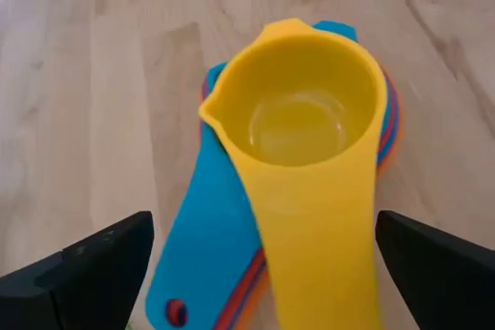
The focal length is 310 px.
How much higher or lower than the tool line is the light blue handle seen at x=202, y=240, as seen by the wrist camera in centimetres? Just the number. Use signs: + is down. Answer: +0.7
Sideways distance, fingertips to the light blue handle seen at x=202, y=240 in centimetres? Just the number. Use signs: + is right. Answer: -2.3
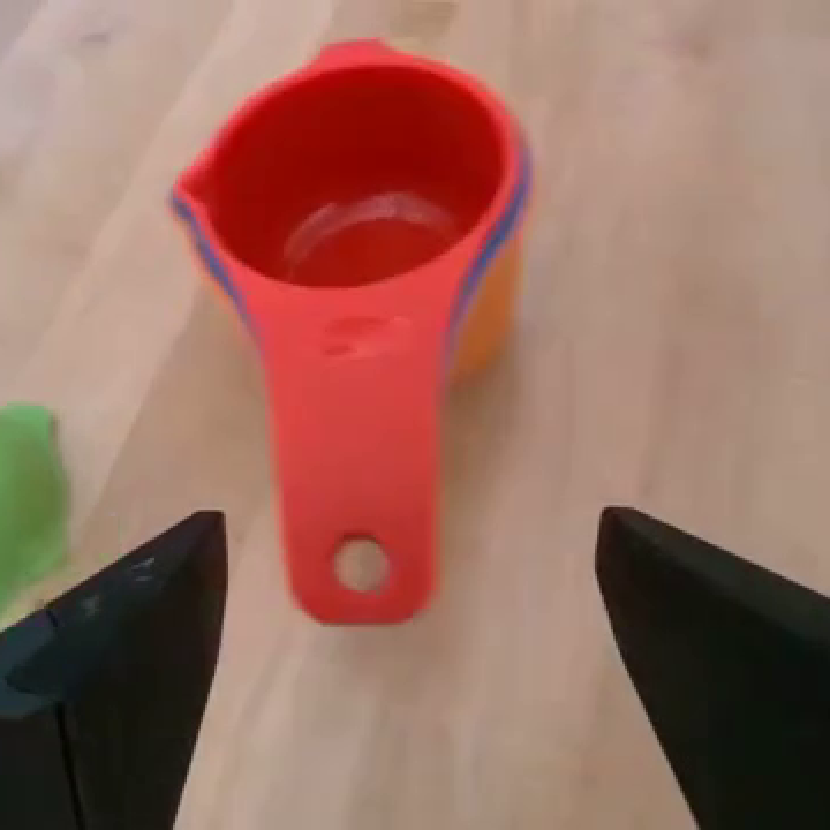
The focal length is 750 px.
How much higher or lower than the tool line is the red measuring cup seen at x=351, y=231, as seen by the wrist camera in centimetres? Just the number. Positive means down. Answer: -3.4
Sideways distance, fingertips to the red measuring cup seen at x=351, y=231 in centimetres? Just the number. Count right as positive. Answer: -0.9
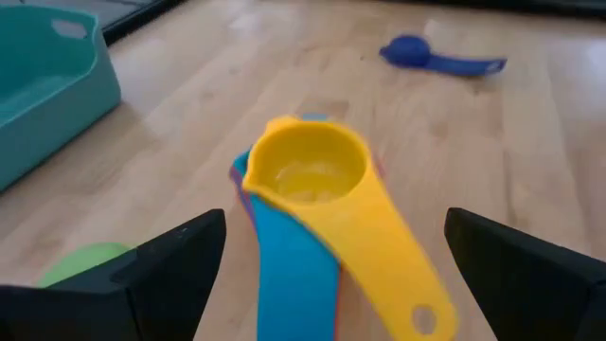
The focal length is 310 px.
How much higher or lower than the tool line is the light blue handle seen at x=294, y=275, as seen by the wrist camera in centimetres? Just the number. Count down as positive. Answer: +2.9
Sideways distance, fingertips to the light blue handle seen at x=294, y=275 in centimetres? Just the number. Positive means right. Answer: -1.5
